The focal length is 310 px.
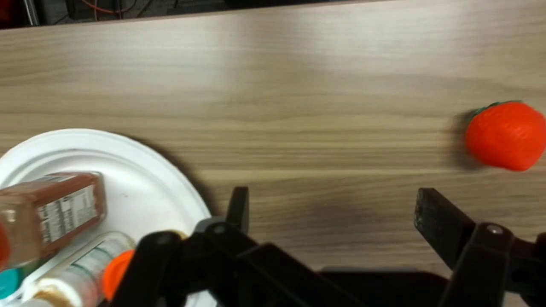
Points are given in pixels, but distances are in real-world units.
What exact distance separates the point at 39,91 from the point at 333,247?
0.28 metres

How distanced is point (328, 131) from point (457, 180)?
0.352ft

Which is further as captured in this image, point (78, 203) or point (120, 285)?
point (78, 203)

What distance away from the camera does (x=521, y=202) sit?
0.24 metres

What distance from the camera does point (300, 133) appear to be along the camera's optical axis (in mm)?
247

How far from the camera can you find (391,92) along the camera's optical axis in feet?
0.78

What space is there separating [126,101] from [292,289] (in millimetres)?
227

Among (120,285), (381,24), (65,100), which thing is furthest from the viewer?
(65,100)

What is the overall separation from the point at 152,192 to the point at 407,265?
0.726 feet

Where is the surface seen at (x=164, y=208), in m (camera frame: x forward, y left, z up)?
(0.265, 0.093, -0.045)

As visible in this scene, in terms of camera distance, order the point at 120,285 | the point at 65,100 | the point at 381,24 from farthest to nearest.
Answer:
1. the point at 65,100
2. the point at 381,24
3. the point at 120,285

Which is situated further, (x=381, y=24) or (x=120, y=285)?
(x=381, y=24)

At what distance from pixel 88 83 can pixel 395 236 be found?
0.915ft

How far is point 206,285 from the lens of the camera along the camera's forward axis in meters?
0.12

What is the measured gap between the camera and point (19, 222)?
186 millimetres

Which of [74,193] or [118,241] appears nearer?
[74,193]

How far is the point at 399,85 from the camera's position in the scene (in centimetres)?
23.5

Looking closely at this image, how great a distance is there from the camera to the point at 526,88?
0.751 ft

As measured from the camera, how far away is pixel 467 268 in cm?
8.8

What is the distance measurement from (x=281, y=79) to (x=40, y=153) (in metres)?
0.20

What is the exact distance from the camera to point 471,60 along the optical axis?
0.23 m

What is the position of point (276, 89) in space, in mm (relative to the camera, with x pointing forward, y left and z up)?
(243, -1, 51)

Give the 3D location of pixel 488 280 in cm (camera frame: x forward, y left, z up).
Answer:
(8.3, -5.7, -3.3)
